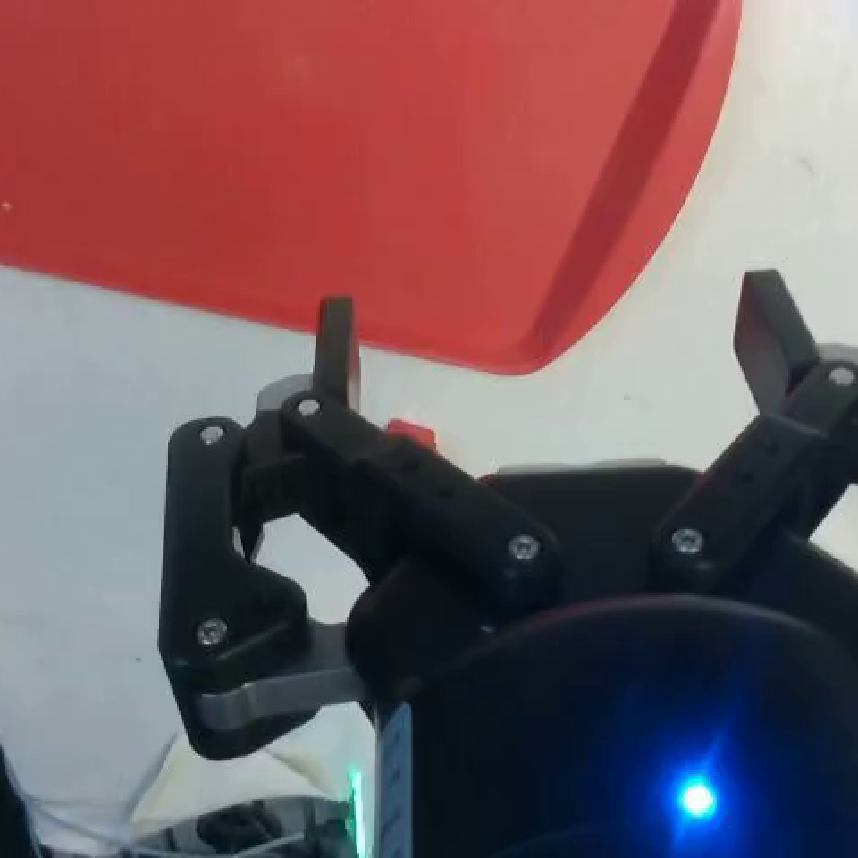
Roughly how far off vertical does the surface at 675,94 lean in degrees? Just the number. 51
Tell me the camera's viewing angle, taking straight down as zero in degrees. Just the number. 39
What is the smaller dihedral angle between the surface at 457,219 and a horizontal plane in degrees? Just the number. 0
